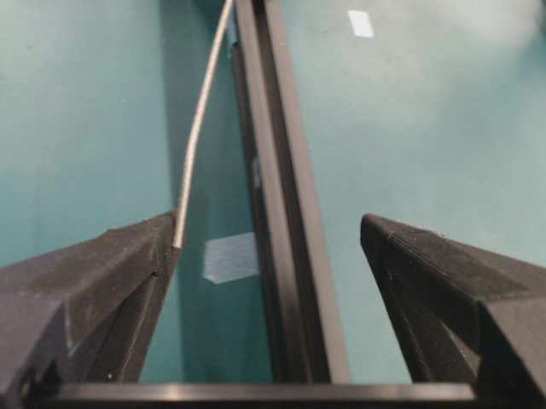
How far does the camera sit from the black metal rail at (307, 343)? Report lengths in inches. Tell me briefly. Close to 6.7 in.
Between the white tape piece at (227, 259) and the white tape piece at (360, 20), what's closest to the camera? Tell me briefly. It looks like the white tape piece at (227, 259) is nearer.
